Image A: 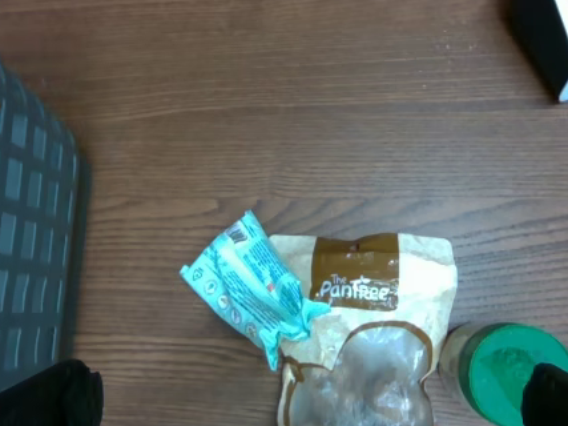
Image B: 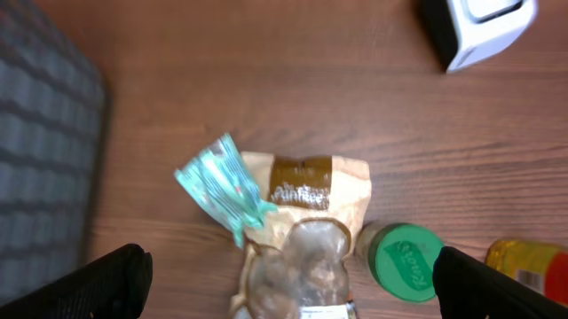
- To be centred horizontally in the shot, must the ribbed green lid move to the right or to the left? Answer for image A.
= left
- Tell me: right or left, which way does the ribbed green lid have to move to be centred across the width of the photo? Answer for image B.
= left
